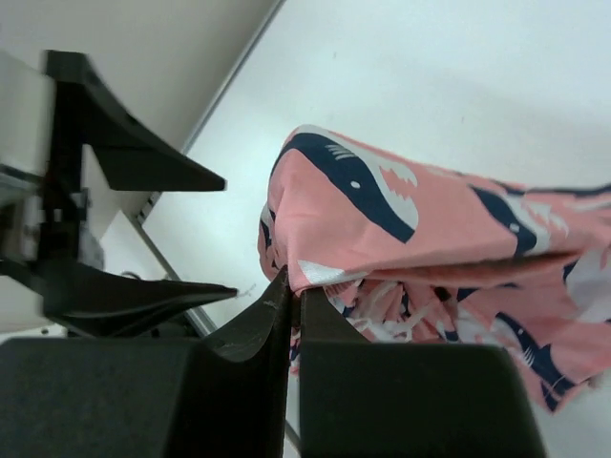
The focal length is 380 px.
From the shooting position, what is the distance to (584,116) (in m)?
0.36

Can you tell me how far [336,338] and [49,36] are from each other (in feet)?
1.97

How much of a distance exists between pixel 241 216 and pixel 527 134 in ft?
1.25

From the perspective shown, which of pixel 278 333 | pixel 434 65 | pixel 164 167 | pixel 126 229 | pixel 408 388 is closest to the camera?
pixel 408 388

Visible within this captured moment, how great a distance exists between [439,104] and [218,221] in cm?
35.5

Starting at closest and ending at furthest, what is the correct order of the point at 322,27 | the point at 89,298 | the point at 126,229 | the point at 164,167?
the point at 89,298 → the point at 164,167 → the point at 322,27 → the point at 126,229

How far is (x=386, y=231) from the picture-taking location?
0.15 m

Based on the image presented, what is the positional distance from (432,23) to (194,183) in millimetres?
385

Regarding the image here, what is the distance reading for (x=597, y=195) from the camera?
33.3 centimetres

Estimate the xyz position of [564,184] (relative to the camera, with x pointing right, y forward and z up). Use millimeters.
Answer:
(244, 361, 41)

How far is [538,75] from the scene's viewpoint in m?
0.39

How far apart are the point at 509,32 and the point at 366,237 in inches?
15.89

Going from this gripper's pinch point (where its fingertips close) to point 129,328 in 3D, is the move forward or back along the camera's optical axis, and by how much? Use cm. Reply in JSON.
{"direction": "forward", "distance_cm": 4.6}

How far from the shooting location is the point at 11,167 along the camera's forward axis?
0.467ft

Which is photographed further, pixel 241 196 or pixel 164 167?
pixel 241 196

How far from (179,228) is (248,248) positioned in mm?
154

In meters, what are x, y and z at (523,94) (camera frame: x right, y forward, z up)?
(0.224, 0.397, 0.140)

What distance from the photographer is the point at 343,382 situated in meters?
0.03

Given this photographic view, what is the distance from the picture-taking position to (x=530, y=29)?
15.99 inches

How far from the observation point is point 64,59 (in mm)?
173

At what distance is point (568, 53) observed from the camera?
382 mm

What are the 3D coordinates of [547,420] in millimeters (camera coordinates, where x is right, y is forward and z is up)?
(209, 332, -174)

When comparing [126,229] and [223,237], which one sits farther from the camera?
[126,229]

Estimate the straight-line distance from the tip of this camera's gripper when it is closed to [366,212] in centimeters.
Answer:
3.7

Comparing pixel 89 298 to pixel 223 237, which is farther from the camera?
pixel 223 237

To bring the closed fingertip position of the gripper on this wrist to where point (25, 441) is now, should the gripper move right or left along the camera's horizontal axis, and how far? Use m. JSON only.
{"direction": "left", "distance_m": 0.017}

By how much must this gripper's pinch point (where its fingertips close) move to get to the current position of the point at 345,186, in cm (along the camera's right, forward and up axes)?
(1.9, 0.6, 3.5)
